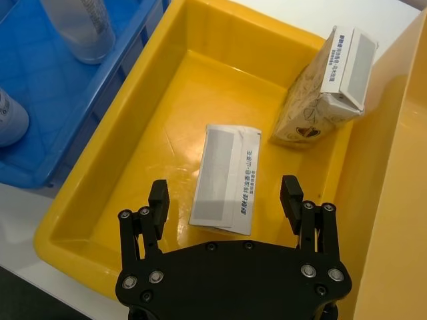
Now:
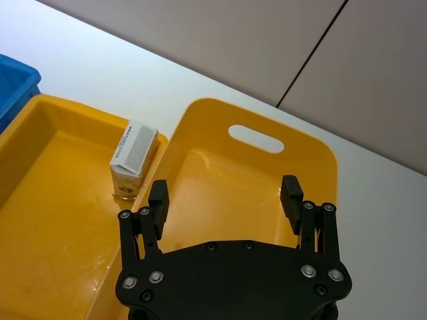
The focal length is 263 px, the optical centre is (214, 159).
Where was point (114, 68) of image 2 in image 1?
out of view
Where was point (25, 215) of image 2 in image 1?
[164, 157]
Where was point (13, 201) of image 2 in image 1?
[148, 139]
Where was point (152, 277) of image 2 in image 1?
on the gripper
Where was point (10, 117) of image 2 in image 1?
[147, 23]
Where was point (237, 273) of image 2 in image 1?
on the gripper
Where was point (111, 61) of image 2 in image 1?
out of view
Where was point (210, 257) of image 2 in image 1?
on the gripper
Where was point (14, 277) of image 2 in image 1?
[163, 233]
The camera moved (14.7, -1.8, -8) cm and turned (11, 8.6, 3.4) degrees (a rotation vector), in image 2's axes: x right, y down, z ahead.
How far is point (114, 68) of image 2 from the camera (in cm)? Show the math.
Same point in image 1: out of view, so can't triangulate
Depth by eye ≈ 44.2 cm
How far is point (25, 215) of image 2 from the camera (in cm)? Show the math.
Same point in image 1: (164, 157)
Lens distortion: small
With the camera's turn undone = (164, 157) rotated by (-11, -8.6, -3.4) degrees = (122, 214)
Parallax in x = 122 − 25 = 97 px
Pixels from centre = 122 − 214 = -92 px
Depth = (focal length × move right − pixels from centre × move ahead) / parallax = (263 × 14.7 − (-92) × (-8)) / 97 = (3866.1 − 736) / 97 = 3130.1 / 97 = 32.3 cm
